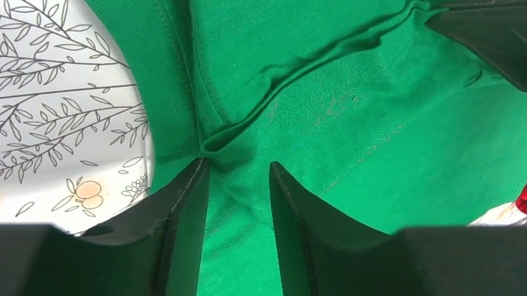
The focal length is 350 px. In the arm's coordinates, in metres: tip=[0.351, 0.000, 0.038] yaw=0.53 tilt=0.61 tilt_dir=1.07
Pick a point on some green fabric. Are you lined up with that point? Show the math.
Green fabric: pixel (274, 39)
Spot straight below the gripper: (226, 156)
Offset right in the image: about 0.027 m
Offset up in the image: about 0.048 m
Image right, in the arm's axes = (cos(yaw), sin(yaw)) = (cos(0.53), sin(0.53)) = (0.863, 0.506)
Image up, in the arm's axes = (-sin(yaw), cos(yaw)) = (-0.506, 0.863)
Move = offset right * image right + offset up * image up = 0.027 * (0.863, 0.506) + 0.048 * (-0.506, 0.863) = (-0.001, 0.055) m
Goal = tip + move = (0.351, 0.000) + (-0.001, 0.055) = (0.350, 0.055) m
Length of the move = sqrt((-0.001)^2 + 0.055^2) = 0.055 m
Lined up (within 0.02 m)? 0.055 >= 0.02, so no
